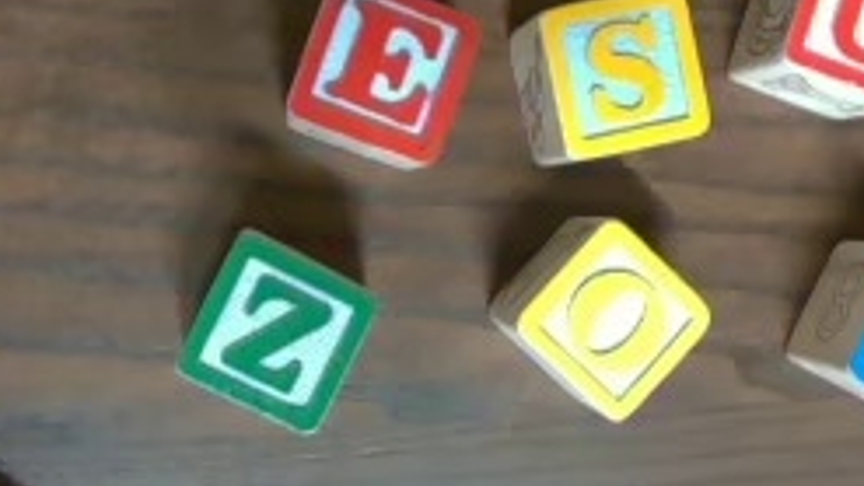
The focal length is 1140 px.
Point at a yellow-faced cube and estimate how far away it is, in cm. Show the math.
Pixel: (603, 316)
Endpoints: (547, 372), (658, 261)
Span in pixels = sqrt((658 - 547)^2 + (372 - 261)^2) = 157 px
Physical span ≈ 3.1 cm
Distance from the camera = focal length * physical span / span in pixels = 1140 * 3.1 / 157 = 22.5 cm
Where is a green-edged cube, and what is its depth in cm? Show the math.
Pixel: (285, 316)
Endpoints: (206, 298), (347, 368)
Span in pixels = sqrt((347 - 206)^2 + (368 - 298)^2) = 157 px
Physical span ≈ 3.0 cm
Distance from the camera = focal length * physical span / span in pixels = 1140 * 3.0 / 157 = 21.8 cm
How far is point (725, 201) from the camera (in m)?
0.256
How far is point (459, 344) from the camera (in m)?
0.250
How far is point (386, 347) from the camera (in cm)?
24.8
